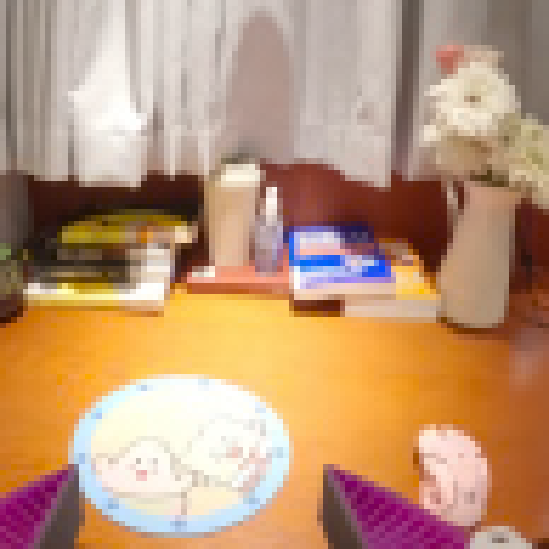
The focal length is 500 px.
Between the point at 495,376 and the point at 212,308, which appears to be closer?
the point at 495,376

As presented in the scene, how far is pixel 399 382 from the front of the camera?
0.586 m

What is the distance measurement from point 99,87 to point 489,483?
25.26 inches

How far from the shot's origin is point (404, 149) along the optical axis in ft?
2.376

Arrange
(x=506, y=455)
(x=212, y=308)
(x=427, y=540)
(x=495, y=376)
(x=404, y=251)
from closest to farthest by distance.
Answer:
(x=427, y=540) → (x=506, y=455) → (x=495, y=376) → (x=212, y=308) → (x=404, y=251)

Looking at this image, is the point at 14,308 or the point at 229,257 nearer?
the point at 14,308

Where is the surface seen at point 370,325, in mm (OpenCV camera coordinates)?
(139, 71, 697)

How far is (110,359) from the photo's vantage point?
1.926ft

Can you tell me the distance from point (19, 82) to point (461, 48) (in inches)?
23.49

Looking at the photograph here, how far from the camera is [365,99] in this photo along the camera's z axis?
0.636 meters

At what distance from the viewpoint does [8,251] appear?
2.035ft

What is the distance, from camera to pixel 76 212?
82.6cm

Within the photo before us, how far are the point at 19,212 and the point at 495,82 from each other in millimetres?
783

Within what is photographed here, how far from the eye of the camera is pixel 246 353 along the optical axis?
620mm

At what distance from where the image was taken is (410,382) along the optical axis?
0.589 meters

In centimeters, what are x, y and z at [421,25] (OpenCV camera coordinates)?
(22.7, -35.8, 63.4)

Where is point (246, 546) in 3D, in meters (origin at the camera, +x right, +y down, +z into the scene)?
(-0.016, 0.229, 0.374)

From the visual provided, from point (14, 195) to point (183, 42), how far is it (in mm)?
424

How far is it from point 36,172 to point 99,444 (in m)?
0.380

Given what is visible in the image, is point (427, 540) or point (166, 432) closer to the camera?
point (427, 540)

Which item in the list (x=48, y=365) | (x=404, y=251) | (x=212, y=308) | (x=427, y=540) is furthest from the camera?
(x=404, y=251)

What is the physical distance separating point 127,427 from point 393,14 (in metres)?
0.598

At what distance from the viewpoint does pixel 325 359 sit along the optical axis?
2.028 feet
